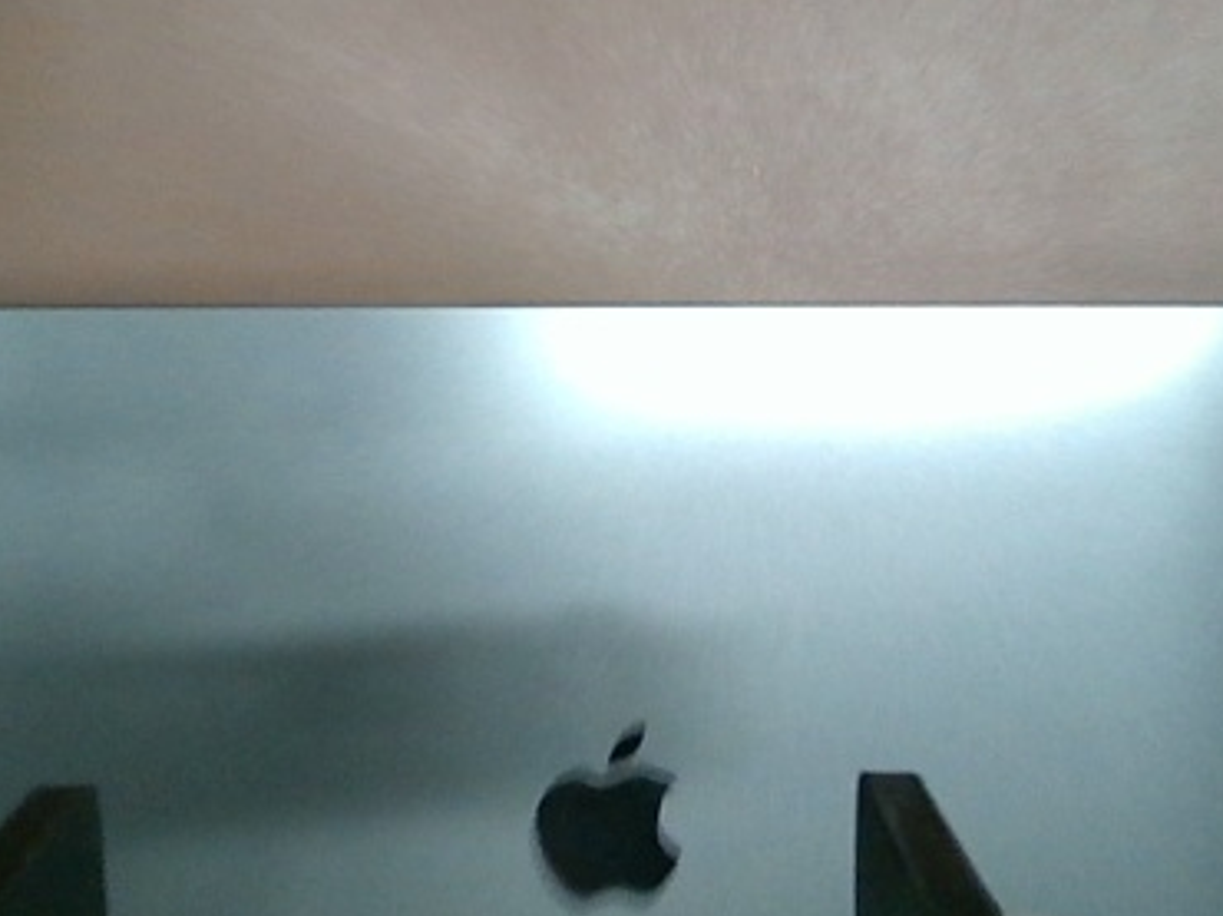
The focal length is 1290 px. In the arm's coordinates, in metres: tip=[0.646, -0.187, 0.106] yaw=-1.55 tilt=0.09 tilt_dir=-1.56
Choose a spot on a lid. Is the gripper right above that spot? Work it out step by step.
Lid: pixel (560, 577)
Spot straight below the gripper: (473, 576)
Gap right in the picture ≈ 0.019 m
Gap up in the picture ≈ -0.001 m
Picture right, in the arm's axes = (cos(yaw), sin(yaw)) = (cos(-1.55), sin(-1.55)) = (0.021, -1.000)
Picture up, in the arm's axes = (-sin(yaw), cos(yaw)) = (1.000, 0.021)
Move = gap right * picture right + gap up * picture up = 0.019 * (0.021, -1.000) + (-0.001) * (1.000, 0.021) = (-0.001, -0.019) m
New position = tip + move = (0.646, -0.187) + (-0.001, -0.019) = (0.645, -0.206) m
Length of the move = sqrt((-0.001)^2 + (-0.019)^2) = 0.019 m
Lined up (within 0.02 m)? 0.019 < 0.02, so yes
